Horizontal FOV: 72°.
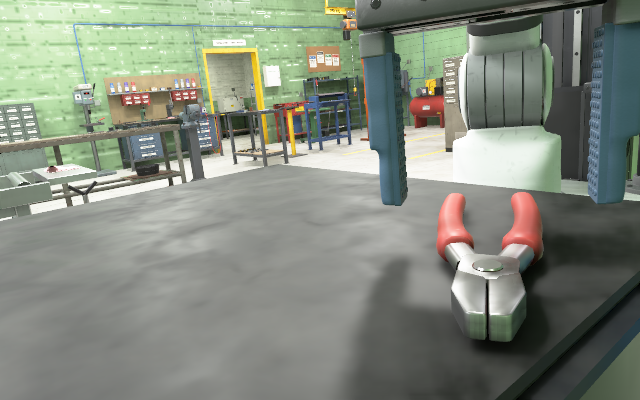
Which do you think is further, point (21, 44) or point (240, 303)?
point (21, 44)

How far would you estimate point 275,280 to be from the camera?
0.215 metres

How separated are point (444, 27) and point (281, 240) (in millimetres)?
151

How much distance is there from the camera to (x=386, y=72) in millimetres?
209

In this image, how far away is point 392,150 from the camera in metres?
0.217

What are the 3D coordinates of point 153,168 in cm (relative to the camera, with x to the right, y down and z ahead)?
(-209.6, -39.7, 554.1)

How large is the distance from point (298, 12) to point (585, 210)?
37.705 feet

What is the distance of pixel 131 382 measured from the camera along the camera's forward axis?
145 mm

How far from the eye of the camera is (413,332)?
0.157 m

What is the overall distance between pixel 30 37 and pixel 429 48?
8.397m

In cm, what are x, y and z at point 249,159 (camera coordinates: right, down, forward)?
(-131.2, -75.4, 819.1)

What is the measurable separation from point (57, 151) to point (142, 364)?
18.444 ft

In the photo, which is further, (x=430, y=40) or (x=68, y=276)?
(x=430, y=40)

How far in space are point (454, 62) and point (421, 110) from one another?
175.44 inches

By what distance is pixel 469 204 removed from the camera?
313 millimetres

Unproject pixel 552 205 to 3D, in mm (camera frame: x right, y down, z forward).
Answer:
(153, 4, 290)

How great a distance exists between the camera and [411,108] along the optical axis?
35.597 ft

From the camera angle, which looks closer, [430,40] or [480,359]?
[480,359]

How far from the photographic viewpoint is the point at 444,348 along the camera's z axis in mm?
146

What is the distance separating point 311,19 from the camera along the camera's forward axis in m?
11.043

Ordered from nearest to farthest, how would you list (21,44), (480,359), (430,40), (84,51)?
(480,359) → (21,44) → (84,51) → (430,40)

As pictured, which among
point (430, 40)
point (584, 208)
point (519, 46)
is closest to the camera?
point (584, 208)

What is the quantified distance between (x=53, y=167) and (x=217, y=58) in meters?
12.742
